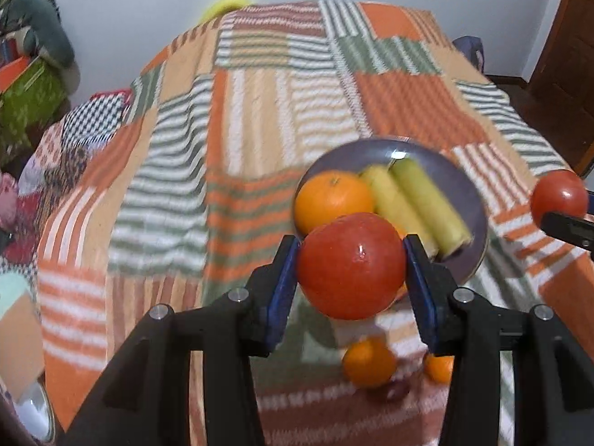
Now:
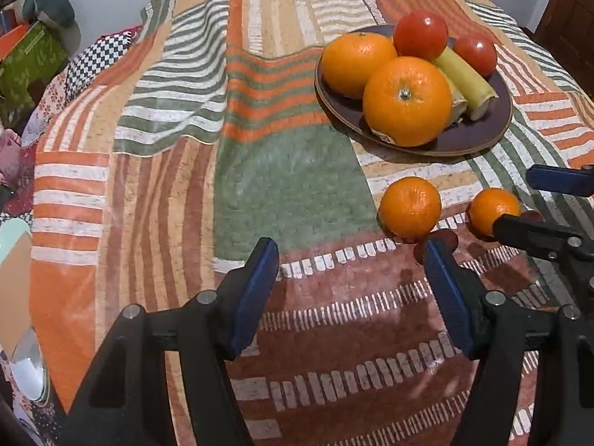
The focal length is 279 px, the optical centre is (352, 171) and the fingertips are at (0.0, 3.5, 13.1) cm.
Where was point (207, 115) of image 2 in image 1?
[191, 248]
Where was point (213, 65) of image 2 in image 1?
[195, 182]
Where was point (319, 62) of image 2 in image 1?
[294, 199]
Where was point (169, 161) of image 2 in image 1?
[160, 293]
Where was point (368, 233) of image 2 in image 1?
[334, 377]
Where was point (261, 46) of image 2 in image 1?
[240, 163]
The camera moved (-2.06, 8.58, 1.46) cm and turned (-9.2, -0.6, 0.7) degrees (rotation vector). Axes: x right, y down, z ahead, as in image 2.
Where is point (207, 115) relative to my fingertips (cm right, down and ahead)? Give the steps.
Match in image 1: (191, 248)
Lens distortion: too large to triangulate
Depth by eye ≈ 21.5 cm
Right of the camera ≈ -12.5 cm
Down from the camera ≈ -4.8 cm
From the fingertips = (right, down, depth) − fingertips = (-12.5, -4.8, 21.5) − (0.0, 3.5, 13.1) = (-12.5, -8.3, 8.4) cm
Between the fingers? no
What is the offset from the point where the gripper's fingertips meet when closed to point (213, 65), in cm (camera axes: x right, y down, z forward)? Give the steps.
Match in image 1: (195, 182)
Lens distortion: too large to triangulate
Depth by eye ≈ 26.1 cm
Right of the camera ≈ -15.1 cm
Down from the camera ≈ -11.5 cm
From the fingertips = (right, down, depth) − fingertips = (-15.1, -11.5, 26.1) − (0.0, 3.5, 13.1) = (-15.1, -15.0, 13.0) cm
Between the fingers? no
